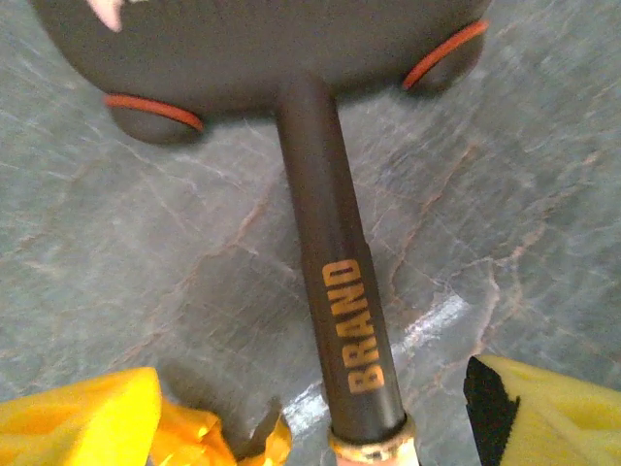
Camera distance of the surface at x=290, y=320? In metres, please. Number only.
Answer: 0.139
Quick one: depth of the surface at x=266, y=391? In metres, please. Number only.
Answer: 0.142
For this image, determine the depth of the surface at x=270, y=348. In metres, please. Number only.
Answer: 0.140
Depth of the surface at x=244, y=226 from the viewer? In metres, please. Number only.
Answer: 0.136
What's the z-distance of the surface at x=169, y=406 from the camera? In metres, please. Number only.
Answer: 0.134
